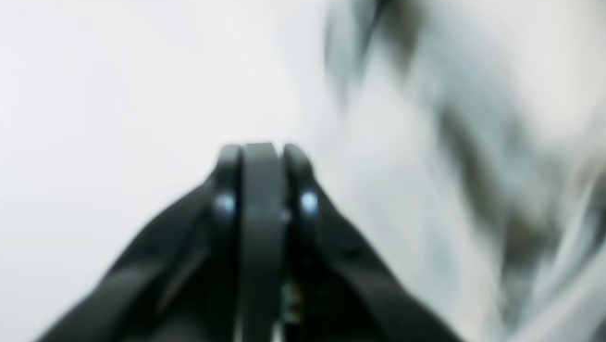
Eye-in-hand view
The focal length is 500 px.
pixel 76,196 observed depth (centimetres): 16.0
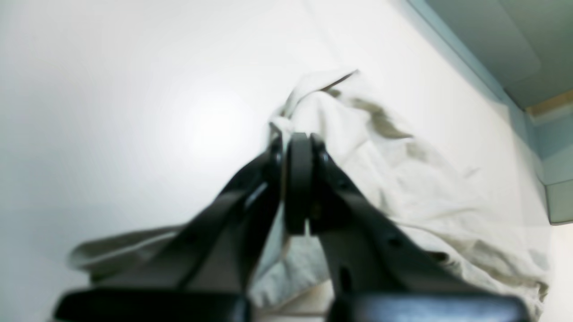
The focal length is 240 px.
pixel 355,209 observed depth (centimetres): 7.4
